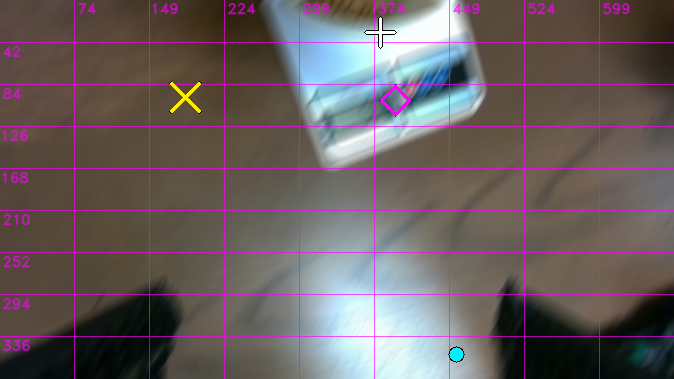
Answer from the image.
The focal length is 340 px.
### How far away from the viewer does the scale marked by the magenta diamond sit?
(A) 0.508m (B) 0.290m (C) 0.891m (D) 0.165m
B

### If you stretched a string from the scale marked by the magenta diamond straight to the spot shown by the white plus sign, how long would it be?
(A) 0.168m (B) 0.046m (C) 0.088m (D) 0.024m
C

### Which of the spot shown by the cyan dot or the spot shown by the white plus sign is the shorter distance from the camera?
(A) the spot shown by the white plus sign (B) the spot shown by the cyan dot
A

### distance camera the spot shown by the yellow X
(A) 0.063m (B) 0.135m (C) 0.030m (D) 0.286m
D

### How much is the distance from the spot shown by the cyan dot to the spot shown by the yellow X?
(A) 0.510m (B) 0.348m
B

